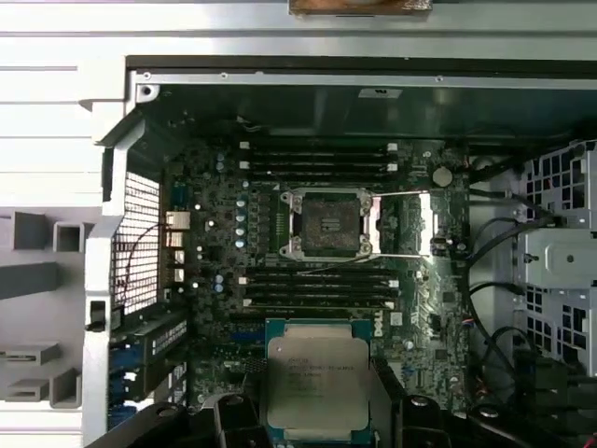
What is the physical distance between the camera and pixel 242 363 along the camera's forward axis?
0.376 m

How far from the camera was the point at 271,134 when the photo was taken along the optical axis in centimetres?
37.8

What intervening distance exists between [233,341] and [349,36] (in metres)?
0.352

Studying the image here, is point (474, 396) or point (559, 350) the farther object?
point (474, 396)

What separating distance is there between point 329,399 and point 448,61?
0.699 feet

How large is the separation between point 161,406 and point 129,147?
7.62 inches

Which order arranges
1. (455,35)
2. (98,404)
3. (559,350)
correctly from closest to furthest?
(98,404) → (559,350) → (455,35)

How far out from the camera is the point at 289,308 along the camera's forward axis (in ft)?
1.237

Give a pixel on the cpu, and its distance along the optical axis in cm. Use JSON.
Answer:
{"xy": [317, 381], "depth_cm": 15.4}

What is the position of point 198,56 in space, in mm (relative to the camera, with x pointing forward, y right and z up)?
(236, -63, 110)

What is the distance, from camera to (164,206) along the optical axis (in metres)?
0.359

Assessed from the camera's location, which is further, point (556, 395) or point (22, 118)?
point (22, 118)

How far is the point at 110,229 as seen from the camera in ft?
0.777

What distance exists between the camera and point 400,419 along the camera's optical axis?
0.103 meters

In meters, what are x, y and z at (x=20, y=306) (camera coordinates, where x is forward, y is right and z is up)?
(0.395, -0.298, -0.085)

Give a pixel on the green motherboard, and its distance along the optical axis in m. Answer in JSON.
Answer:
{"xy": [410, 309], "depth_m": 0.378}

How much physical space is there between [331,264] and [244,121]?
16.3 centimetres

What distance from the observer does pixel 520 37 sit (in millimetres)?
408

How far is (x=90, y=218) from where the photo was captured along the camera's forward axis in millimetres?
398
